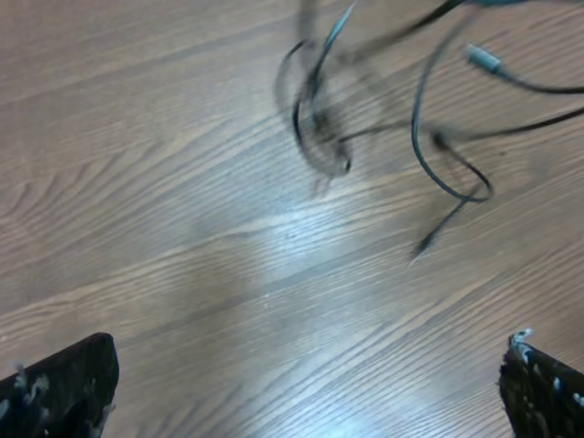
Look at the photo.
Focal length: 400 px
Q: distance camera pixel 570,146
(Unit: centimeters) Round it. Don't use digits.
A: forty-nine centimetres
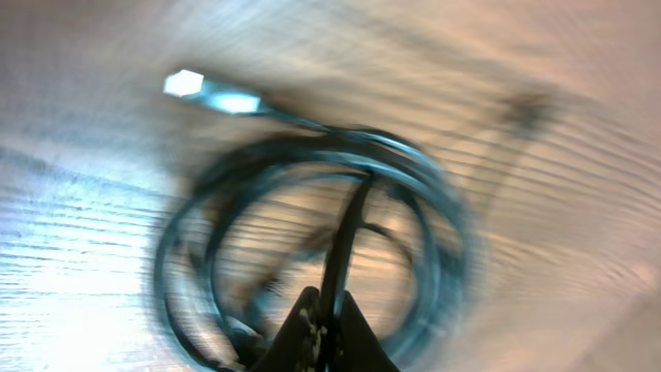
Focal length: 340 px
Q: distance camera pixel 195,107
(Unit: centimeters) Round it. Don't use digits.
A: twelve centimetres
